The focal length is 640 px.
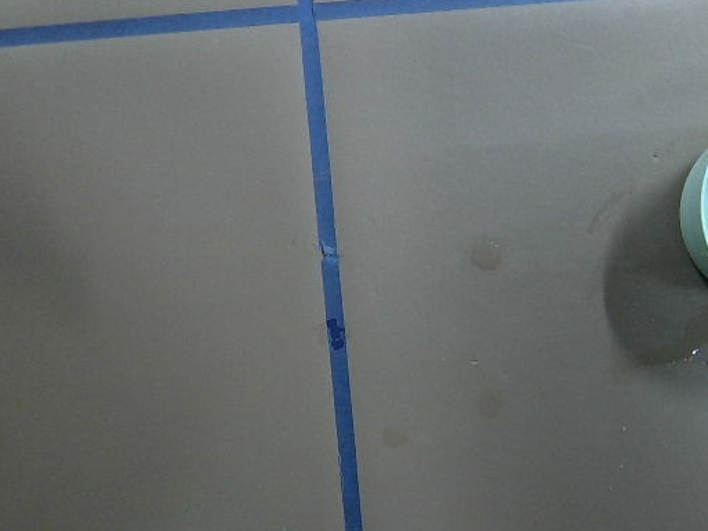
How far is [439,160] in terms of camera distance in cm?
36.0

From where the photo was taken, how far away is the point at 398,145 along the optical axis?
361 mm

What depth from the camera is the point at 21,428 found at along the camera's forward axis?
35.6cm

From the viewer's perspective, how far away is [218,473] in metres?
0.357

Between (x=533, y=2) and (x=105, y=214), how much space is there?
0.868 feet

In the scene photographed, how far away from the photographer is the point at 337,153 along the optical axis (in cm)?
36.0

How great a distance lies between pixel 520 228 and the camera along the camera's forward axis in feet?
1.181

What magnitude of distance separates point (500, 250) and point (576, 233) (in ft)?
0.144

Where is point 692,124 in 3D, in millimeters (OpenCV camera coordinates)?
(190, -79, 361)

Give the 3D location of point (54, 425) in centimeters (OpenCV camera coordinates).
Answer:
(-16.6, 8.9, 35.7)

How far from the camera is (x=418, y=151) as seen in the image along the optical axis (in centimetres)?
36.1

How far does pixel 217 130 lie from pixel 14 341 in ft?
0.531

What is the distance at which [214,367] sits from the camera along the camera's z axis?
0.358 meters

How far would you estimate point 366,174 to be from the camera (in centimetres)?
36.0

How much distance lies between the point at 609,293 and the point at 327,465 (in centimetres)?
18.6

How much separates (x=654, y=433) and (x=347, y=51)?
27.7 cm

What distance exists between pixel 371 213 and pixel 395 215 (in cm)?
1.3

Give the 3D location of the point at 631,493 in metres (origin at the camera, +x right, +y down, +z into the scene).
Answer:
(0.158, 0.130, 0.358)
